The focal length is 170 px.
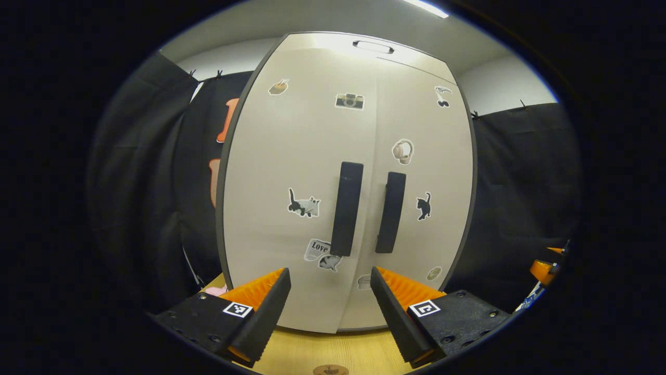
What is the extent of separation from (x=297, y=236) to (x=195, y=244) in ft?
2.883

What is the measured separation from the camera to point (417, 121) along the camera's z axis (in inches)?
10.00

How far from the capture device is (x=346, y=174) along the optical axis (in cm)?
21.1

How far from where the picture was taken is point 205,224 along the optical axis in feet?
2.295

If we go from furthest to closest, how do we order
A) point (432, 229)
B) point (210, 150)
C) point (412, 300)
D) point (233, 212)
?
point (210, 150) → point (432, 229) → point (233, 212) → point (412, 300)

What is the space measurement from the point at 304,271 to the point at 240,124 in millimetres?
293

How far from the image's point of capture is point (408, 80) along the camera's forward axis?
0.252m

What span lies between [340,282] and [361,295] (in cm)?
6.5

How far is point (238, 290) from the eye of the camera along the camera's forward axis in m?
0.087

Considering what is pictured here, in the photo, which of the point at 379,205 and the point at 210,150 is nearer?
the point at 379,205

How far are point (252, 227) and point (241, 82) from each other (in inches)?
41.47

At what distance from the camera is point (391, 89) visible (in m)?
0.247

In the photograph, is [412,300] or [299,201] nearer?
[412,300]

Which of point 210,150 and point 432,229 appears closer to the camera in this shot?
point 432,229

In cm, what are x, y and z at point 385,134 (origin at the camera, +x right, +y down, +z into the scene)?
(8.7, -10.3, 24.9)

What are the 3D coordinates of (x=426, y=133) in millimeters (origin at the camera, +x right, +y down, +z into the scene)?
(174, -119, 256)

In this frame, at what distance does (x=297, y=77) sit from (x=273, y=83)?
4.6cm

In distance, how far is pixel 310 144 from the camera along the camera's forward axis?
0.235 m

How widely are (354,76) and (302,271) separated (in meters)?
0.396

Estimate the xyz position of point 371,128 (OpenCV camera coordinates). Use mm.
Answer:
(61, -108, 240)

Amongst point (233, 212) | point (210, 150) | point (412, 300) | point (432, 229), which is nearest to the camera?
point (412, 300)

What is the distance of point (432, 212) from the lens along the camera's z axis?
262mm

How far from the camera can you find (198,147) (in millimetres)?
664
